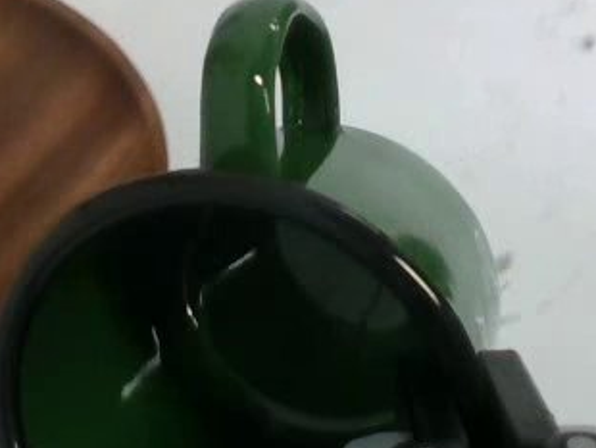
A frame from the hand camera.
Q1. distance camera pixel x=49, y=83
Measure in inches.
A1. Roughly 14.1 inches.

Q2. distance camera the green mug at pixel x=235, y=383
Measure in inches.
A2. Roughly 9.4 inches.

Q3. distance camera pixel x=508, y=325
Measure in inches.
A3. Roughly 14.4 inches.

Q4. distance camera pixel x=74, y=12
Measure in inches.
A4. Roughly 14.4 inches.

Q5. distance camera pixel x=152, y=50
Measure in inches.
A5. Roughly 15.3 inches.

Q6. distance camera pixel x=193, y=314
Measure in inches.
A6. Roughly 9.3 inches.

